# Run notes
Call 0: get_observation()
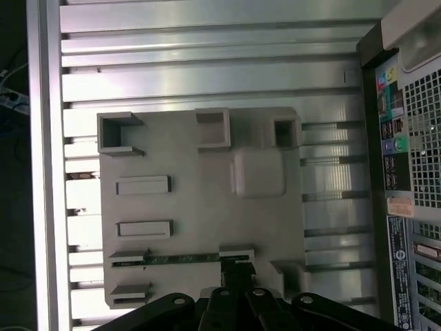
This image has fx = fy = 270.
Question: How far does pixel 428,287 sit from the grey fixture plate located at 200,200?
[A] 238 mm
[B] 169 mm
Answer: [A] 238 mm

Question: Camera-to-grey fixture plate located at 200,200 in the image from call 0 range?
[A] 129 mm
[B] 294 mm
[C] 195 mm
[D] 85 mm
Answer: [B] 294 mm

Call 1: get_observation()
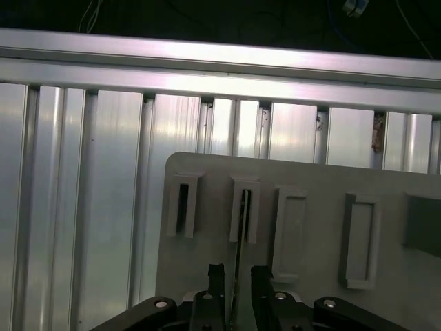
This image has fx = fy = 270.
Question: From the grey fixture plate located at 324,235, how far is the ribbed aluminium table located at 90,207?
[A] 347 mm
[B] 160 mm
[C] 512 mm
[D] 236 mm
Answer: [B] 160 mm

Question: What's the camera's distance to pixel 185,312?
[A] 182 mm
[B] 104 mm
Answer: [B] 104 mm

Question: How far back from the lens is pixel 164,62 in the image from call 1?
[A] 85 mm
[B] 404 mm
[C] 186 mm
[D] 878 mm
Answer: [C] 186 mm

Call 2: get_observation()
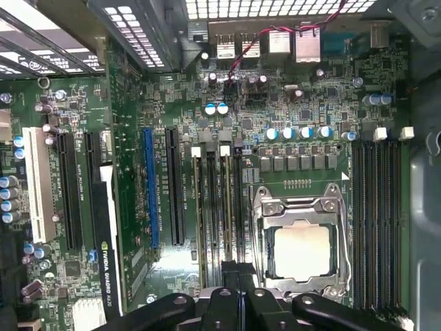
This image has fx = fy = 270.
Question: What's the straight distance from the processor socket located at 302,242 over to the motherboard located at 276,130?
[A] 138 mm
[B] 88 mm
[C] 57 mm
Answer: [B] 88 mm

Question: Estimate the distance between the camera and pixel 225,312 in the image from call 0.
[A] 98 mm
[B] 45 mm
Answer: [A] 98 mm

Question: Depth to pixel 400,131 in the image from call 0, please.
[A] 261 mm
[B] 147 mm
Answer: [A] 261 mm

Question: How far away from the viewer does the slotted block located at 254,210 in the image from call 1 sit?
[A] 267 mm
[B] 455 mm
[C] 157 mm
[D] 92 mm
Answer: [C] 157 mm

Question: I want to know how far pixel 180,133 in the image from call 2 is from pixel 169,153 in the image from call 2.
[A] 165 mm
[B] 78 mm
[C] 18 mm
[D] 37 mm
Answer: [C] 18 mm

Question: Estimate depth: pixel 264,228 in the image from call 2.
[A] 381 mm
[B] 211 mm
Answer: [B] 211 mm

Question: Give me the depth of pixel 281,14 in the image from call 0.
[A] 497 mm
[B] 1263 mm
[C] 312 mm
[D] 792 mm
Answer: [C] 312 mm

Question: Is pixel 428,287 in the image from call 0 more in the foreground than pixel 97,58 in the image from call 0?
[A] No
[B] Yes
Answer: [B] Yes

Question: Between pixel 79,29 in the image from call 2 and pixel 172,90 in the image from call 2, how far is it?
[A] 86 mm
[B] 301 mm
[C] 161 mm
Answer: [A] 86 mm

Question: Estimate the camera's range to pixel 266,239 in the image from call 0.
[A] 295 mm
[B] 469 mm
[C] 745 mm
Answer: [A] 295 mm

